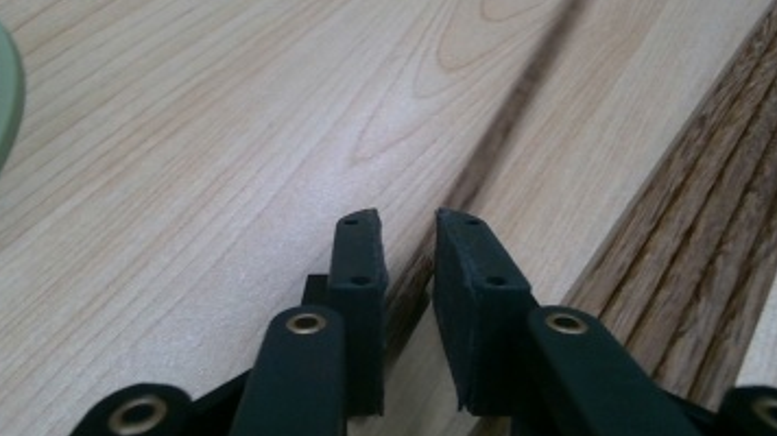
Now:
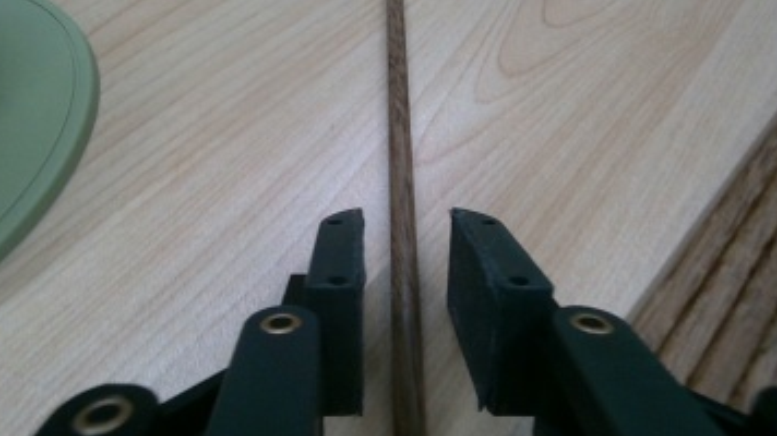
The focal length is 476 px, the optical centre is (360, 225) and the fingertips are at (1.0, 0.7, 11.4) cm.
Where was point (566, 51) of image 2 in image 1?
[503, 45]
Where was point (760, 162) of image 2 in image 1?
[682, 152]
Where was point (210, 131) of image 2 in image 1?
[144, 132]
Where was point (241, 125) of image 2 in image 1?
[176, 124]
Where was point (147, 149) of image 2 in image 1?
[77, 151]
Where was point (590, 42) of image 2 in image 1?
[526, 36]
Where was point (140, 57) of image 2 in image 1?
[69, 55]
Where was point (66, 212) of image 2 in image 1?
out of view
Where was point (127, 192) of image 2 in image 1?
[56, 197]
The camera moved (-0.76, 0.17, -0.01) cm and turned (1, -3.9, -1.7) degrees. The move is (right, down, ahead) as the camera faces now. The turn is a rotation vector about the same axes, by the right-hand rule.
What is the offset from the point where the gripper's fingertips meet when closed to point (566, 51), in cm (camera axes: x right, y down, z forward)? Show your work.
Match in image 1: (503, 45)
Lens distortion: small
Without the rotation = (503, 45) rotated by (-1, 3.9, 1.7) degrees = (543, 55)
Disparity in x = 543 - 566 = -23 px
Pixels from centre = 543 - 360 = 183 px
Depth = (focal length * move right - pixels from centre * move ahead) / disparity = (476 * (-0.76) - 183 * (-0.01)) / (-23) = (-361.76 - (-1.83)) / (-23) = -359.93 / (-23) = 15.6 cm
Right of the camera = (x - centre x) * depth / focal length = (566 - 360) * 15.6 / 476 = 6.8 cm
Down from the camera = (y - centre y) * depth / focal length = (51 - 225) * 15.6 / 476 = -5.7 cm
From the fingertips = (right, down, depth) - fingertips = (6.8, -5.7, 15.6) - (1.0, 0.7, 11.4) = (5.8, -6.4, 4.2) cm
Between the fingers? no
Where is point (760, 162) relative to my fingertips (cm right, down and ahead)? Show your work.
Match in image 1: (682, 152)
Lens distortion: small
Without the rotation = (682, 152) rotated by (-1, 3.9, 1.7) degrees = (733, 168)
Disparity in x = 733 - 760 = -27 px
Pixels from centre = 733 - 360 = 373 px
Depth = (focal length * move right - pixels from centre * move ahead) / disparity = (476 * (-0.76) - 373 * (-0.01)) / (-27) = (-361.76 - (-3.73)) / (-27) = -358.03 / (-27) = 13.3 cm
Right of the camera = (x - centre x) * depth / focal length = (760 - 360) * 13.3 / 476 = 11.2 cm
Down from the camera = (y - centre y) * depth / focal length = (162 - 225) * 13.3 / 476 = -1.8 cm
From the fingertips = (right, down, depth) - fingertips = (11.2, -1.8, 13.3) - (1.0, 0.7, 11.4) = (10.2, -2.5, 1.9) cm
Between the fingers? no
